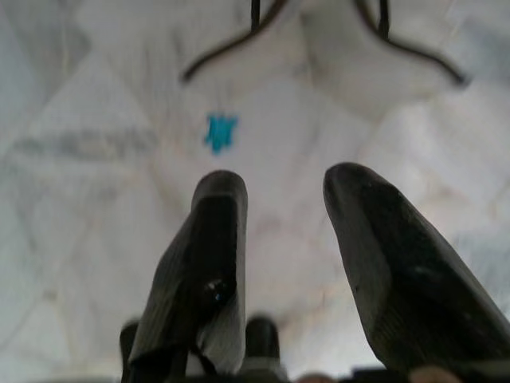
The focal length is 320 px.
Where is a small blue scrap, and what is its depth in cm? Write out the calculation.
Location: (221, 125)
Endpoints: (217, 154), (223, 115)
Span in the image = sqrt((223 - 217)**2 + (154 - 115)**2) = 39 px
Actual span ~ 9.0 cm
Depth = focal length * actual span / span in the image = 320 * 9.0 / 39 = 73.8 cm
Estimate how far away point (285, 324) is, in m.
0.633
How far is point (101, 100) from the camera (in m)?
0.814
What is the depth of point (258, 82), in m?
0.765
